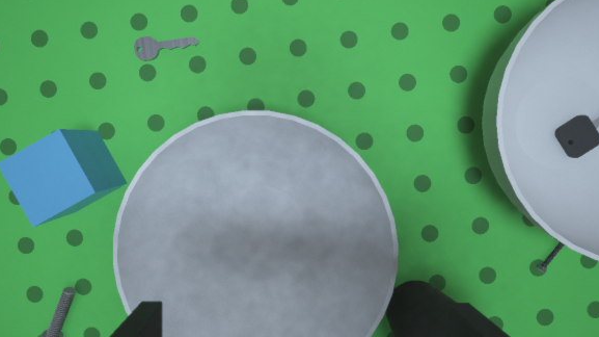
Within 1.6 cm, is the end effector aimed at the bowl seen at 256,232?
No
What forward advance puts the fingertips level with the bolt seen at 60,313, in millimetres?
Approximately 143 mm.
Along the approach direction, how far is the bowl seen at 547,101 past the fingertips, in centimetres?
14.9 cm.
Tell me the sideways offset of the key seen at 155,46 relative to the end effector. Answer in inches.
That's 4.2 in left.
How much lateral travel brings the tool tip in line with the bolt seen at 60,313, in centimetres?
Close to 18.0 cm left.
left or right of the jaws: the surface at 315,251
Right, as far as I can tell.
